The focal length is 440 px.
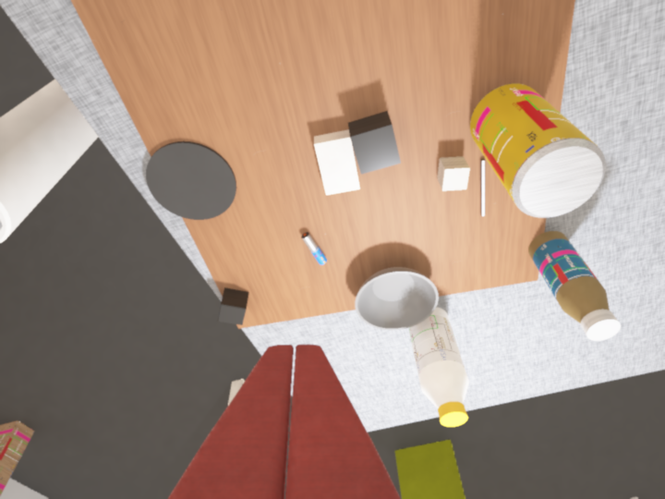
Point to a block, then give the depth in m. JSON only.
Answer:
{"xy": [453, 173], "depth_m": 0.421}

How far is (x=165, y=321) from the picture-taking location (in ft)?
5.260

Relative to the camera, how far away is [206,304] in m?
1.556

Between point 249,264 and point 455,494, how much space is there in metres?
1.987

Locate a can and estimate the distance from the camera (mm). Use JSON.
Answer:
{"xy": [536, 152], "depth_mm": 305}

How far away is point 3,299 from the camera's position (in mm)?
1510

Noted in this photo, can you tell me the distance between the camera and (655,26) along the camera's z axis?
36.8cm

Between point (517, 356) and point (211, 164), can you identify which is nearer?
point (211, 164)

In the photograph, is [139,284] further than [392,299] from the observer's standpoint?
Yes

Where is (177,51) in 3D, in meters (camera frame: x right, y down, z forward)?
(-0.130, -0.166, 0.366)

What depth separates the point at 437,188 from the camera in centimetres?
45.9

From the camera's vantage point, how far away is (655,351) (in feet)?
2.139

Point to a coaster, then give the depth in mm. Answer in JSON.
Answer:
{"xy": [191, 180], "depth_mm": 439}

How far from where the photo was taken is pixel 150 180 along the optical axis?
0.438 m

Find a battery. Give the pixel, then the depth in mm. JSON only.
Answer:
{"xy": [314, 248], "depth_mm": 491}

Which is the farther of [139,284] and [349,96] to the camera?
[139,284]

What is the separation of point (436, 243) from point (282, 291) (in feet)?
0.646

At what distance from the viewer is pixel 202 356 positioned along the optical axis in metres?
1.738

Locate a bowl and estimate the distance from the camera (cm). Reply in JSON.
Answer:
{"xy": [396, 298], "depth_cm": 55.5}

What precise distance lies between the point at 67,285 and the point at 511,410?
6.386ft

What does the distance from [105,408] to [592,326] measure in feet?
6.850

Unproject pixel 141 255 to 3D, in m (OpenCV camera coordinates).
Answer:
(-0.614, 0.019, 1.407)
